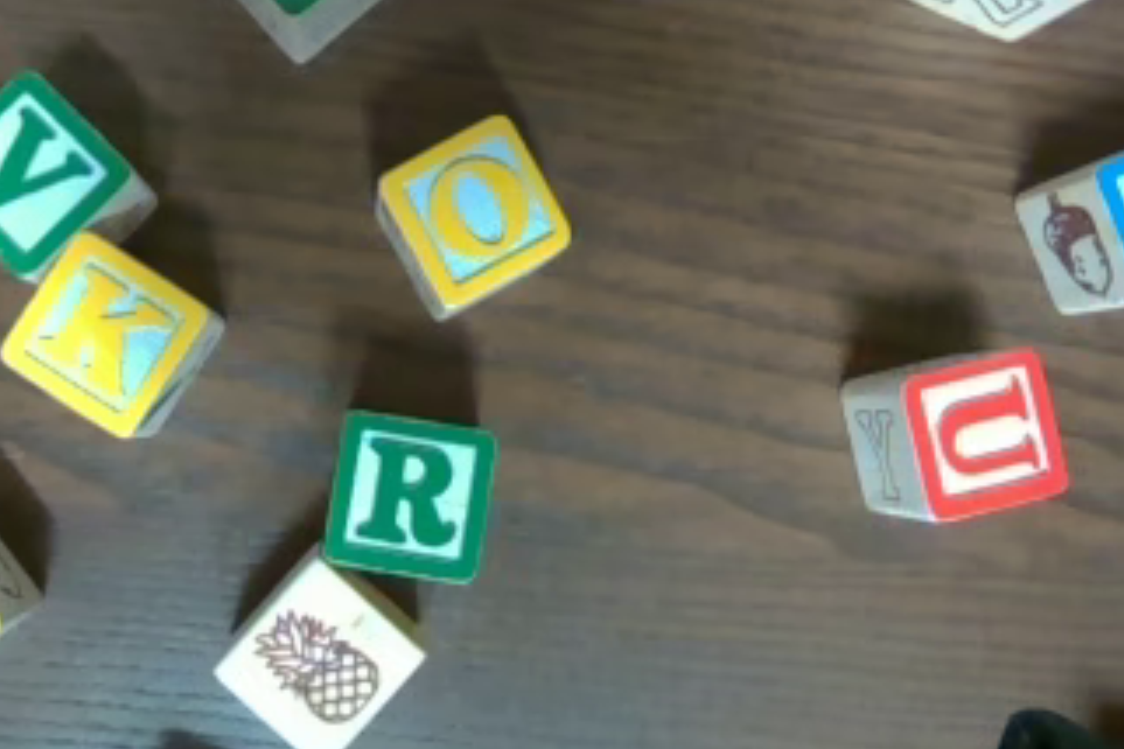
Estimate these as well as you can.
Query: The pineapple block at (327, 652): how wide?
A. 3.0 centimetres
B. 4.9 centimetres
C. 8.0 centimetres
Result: A.
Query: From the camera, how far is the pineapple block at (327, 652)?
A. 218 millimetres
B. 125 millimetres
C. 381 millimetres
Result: A.
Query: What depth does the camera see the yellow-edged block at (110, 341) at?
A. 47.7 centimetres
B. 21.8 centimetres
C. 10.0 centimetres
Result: B.
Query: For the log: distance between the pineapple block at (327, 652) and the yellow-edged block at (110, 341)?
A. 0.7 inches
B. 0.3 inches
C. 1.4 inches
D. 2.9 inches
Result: D.
